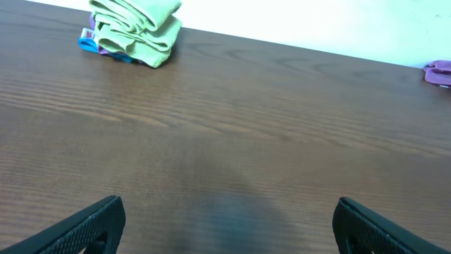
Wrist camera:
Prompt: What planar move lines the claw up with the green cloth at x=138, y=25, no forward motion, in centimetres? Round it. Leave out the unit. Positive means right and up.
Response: (-14, 6)

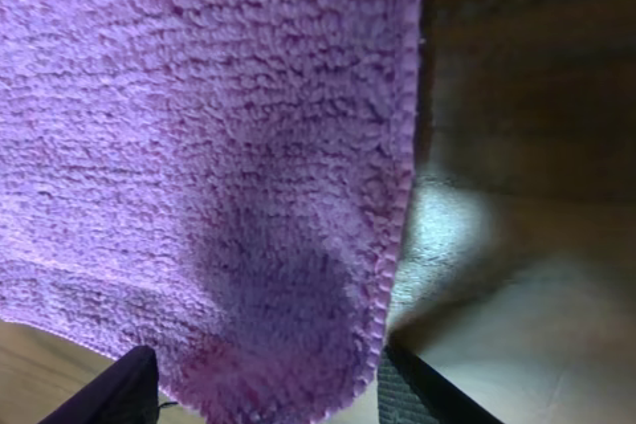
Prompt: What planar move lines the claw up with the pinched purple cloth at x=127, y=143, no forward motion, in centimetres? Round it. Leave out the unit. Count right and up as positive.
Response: (-3, 5)

